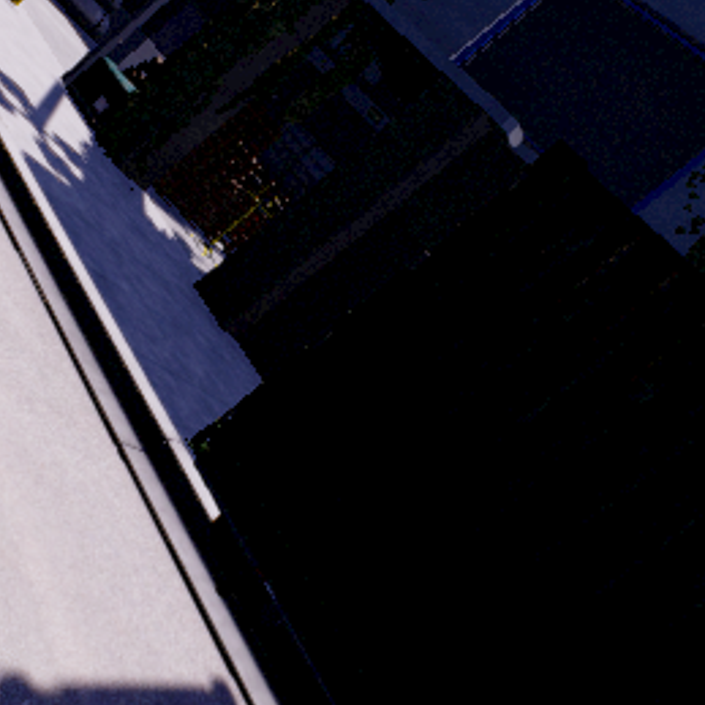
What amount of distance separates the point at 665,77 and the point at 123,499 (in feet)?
32.1

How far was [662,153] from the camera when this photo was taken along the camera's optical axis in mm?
11992

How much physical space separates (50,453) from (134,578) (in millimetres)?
1036

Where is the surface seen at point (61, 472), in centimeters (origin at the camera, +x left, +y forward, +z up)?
(202, 590, -80)

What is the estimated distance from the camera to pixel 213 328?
1237 cm

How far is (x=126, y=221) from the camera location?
1219cm

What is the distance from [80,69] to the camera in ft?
52.5

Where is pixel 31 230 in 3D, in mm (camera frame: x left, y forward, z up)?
(3335, 8702, 1285)

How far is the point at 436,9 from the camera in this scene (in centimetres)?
1392

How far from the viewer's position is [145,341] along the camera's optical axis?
8.84m

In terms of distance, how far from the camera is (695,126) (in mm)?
11953

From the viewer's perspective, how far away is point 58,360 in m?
7.20

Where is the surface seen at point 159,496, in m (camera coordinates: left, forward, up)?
(1.57, 6.93, -1.13)

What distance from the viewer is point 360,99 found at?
82.7 ft
